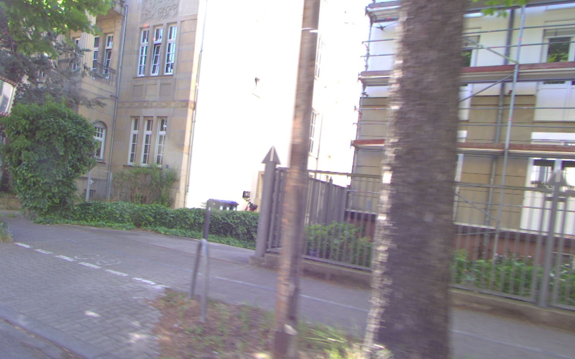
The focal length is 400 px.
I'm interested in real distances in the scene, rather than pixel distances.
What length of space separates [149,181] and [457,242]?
15.1 meters

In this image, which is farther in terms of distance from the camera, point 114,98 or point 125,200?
point 114,98

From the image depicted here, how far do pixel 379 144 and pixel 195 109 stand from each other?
862 centimetres

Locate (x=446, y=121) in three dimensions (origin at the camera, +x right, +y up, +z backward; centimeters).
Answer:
(117, 41, -307)

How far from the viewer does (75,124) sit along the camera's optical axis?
11.8 metres

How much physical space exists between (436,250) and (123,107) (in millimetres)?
18464

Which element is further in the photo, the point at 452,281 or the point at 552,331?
the point at 552,331

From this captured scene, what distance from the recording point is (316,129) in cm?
367

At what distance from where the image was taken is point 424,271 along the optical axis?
2.96 m

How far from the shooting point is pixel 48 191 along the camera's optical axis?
1108 centimetres

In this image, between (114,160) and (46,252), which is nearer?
(46,252)

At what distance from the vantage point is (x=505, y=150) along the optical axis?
1098cm

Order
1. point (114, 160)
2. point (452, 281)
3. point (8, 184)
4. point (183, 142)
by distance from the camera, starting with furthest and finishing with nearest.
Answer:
point (114, 160) → point (183, 142) → point (8, 184) → point (452, 281)

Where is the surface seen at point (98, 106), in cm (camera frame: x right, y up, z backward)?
(-867, 322, -1808)

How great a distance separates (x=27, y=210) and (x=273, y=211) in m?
7.97

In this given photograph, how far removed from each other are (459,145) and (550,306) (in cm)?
592

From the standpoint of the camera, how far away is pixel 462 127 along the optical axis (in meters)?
3.14

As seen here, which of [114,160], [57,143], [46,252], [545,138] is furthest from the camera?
[114,160]

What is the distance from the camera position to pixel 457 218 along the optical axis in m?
3.10

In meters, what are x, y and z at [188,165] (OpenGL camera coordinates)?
(-4.30, 0.57, -17.20)

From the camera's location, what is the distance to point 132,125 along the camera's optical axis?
18657mm

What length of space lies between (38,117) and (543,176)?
17924mm

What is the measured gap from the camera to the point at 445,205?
9.92 feet
